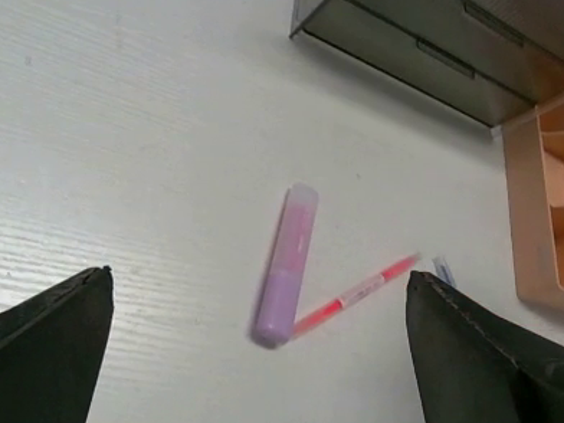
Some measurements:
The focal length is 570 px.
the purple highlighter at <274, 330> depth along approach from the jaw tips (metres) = 0.091
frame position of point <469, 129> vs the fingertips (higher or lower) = higher
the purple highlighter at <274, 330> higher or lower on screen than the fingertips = lower
